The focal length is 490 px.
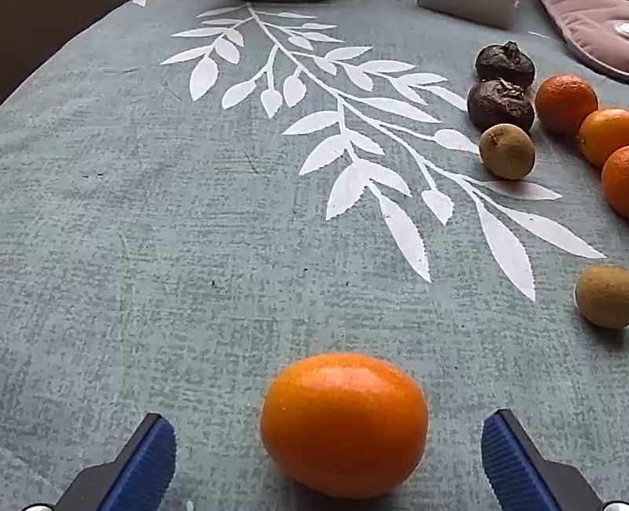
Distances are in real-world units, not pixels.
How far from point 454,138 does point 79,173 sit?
191 mm

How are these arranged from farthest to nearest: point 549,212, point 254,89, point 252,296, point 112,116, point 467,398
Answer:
point 254,89 → point 112,116 → point 549,212 → point 252,296 → point 467,398

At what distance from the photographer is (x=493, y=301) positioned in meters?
0.168

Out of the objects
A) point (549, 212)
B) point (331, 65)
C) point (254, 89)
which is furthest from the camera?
point (331, 65)

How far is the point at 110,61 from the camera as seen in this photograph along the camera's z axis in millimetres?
294

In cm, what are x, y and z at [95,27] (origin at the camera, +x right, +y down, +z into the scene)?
(-17.9, -18.9, 33.8)

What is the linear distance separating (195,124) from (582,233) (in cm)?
20.0

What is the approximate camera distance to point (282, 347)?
0.500ft

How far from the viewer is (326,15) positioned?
370 millimetres

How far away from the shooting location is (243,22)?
34.8 centimetres

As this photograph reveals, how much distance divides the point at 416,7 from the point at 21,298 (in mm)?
412

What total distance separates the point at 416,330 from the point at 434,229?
0.181ft

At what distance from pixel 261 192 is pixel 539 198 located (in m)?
0.132

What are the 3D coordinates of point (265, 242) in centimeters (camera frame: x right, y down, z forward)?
(-1.9, -0.5, 18.5)

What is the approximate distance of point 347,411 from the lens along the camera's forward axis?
0.103 meters

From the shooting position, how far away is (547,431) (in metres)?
0.133

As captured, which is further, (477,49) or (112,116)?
(477,49)

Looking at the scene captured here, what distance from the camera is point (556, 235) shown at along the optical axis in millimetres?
200

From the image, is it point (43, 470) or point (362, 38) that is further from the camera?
point (362, 38)

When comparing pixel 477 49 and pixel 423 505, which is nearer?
pixel 423 505

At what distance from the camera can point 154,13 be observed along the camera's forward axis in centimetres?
35.9

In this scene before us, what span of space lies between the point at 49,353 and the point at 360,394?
106 millimetres

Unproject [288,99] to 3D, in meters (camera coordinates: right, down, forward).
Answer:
(-0.015, -0.089, 0.266)
